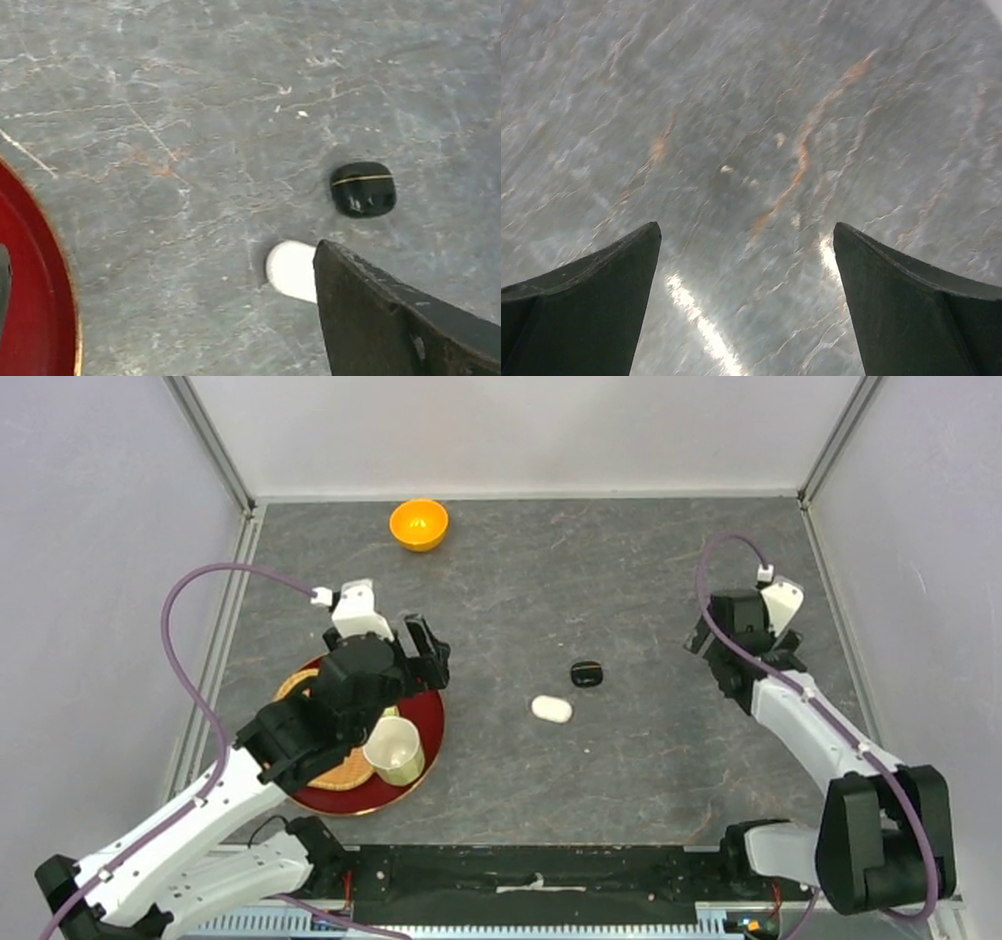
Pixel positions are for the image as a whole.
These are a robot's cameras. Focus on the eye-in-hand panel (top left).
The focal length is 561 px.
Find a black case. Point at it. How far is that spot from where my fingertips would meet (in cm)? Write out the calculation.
Where the fingertips would meet: at (162, 260), depth ≈ 14.9 cm
Black case: at (363, 188), depth ≈ 43.4 cm
Forward = object depth − fingertip depth = 43.4 − 14.9 = 28.5 cm
Right of the fingertips ≈ 15.3 cm
Down from the fingertips ≈ -2.0 cm
Straight-line distance = √(forward² + right² + down²) = √(28.5² + 15.3² + (-2.0)²) = 32.4 cm
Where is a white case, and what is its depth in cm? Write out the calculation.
Pixel: (290, 270)
Opposite edges: (290, 241), (291, 296)
Size in the image = √((291 − 290)² + (296 − 241)²) = 55 px
Real size ≈ 4.0 cm
Distance from the camera = focal length × real size / size in the image = 561 × 4.0 / 55 = 40.8 cm
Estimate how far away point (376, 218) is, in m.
0.46
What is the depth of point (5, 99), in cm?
38.1
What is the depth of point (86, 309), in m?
0.36
